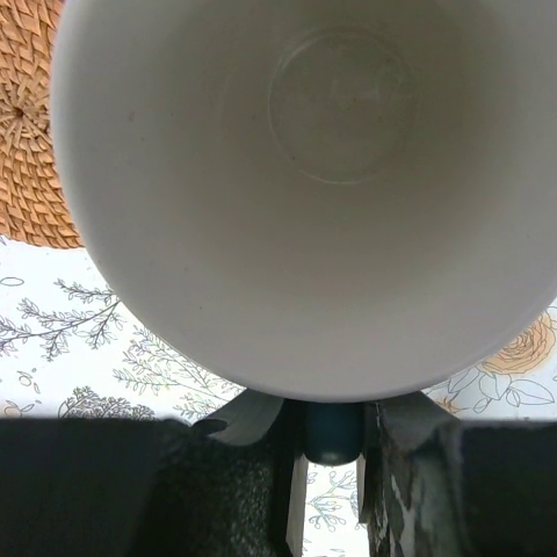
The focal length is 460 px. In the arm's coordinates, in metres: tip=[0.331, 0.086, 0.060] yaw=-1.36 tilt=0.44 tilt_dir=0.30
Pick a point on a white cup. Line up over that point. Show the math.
White cup: pixel (335, 196)
Where the gripper would land: (340, 273)
Offset right in the picture ≈ 0.000 m
Offset up in the picture ≈ 0.044 m
Picture right, in the arm's axes = (cos(yaw), sin(yaw)) = (cos(-1.36), sin(-1.36)) = (0.209, -0.978)
Picture up, in the arm's axes = (-sin(yaw), cos(yaw)) = (0.978, 0.209)
Move = offset right · picture right + offset up · picture up = 0.000 · (0.209, -0.978) + 0.044 · (0.978, 0.209) = (0.043, 0.009) m
Target = tip + move = (0.331, 0.086) + (0.043, 0.009) = (0.374, 0.095) m
Length of the move = √(0.043² + 0.009²) = 0.044 m
Lined up already (within 0.02 m)? 0.044 ≥ 0.02, so no
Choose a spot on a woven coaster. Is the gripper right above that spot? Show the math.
Woven coaster: pixel (11, 188)
Where the gripper would land: (340, 273)
Offset right in the picture ≈ -0.131 m
Offset up in the picture ≈ 0.038 m
Picture right, in the arm's axes = (cos(yaw), sin(yaw)) = (cos(-1.36), sin(-1.36)) = (0.209, -0.978)
Picture up, in the arm's axes = (-sin(yaw), cos(yaw)) = (0.978, 0.209)
Move = offset right · picture right + offset up · picture up = -0.131 · (0.209, -0.978) + 0.038 · (0.978, 0.209) = (0.010, 0.136) m
Target = tip + move = (0.331, 0.086) + (0.010, 0.136) = (0.341, 0.222) m
Length of the move = √(0.010² + 0.136²) = 0.136 m
Lined up (within 0.02 m)? 0.136 ≥ 0.02, so no
